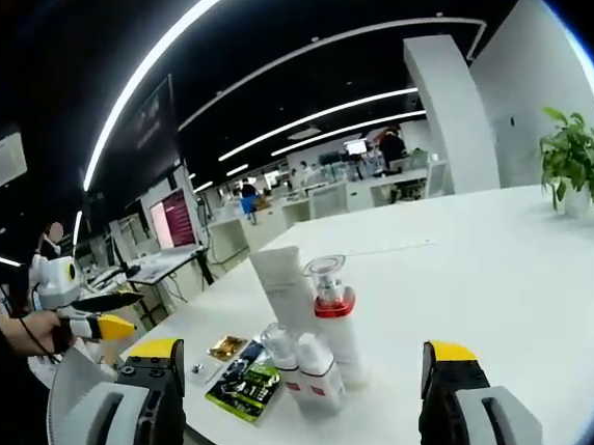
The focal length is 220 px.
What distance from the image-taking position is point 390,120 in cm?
497.1

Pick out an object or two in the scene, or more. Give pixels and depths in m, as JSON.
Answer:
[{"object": "red collar", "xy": [334, 307], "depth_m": 0.188}, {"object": "tall white tube", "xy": [286, 289], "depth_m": 0.215}]

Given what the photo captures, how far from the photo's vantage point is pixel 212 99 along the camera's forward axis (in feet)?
9.398

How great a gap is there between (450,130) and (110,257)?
12.044ft

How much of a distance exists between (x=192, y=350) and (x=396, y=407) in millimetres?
395

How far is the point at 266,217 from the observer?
2934 millimetres

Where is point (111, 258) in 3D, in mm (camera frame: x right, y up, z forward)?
(-1327, -224, 1135)

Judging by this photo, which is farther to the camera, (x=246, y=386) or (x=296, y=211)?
(x=296, y=211)

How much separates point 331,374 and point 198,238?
72.1cm

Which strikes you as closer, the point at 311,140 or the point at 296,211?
the point at 296,211

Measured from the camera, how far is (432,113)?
227.1 cm

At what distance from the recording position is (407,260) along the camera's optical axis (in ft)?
1.570

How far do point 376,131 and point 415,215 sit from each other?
509.4cm

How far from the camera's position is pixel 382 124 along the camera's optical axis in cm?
500.7

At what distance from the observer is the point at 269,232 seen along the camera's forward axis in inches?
117.17

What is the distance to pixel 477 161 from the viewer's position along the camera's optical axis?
2.025 metres

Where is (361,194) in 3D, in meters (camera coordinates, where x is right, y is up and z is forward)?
(0.738, 0.327, 2.419)

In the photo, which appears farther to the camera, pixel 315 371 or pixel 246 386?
pixel 246 386
